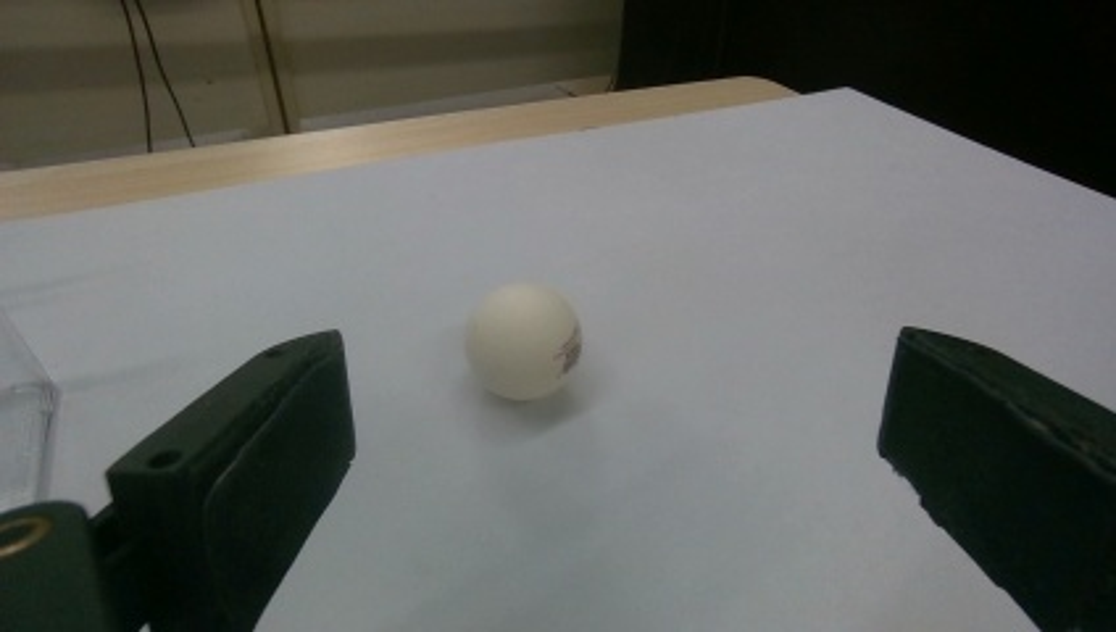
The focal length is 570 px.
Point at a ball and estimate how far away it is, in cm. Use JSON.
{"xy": [525, 341], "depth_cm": 17.9}
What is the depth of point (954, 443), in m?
0.067
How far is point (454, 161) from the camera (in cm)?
33.0
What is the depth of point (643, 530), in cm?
16.8
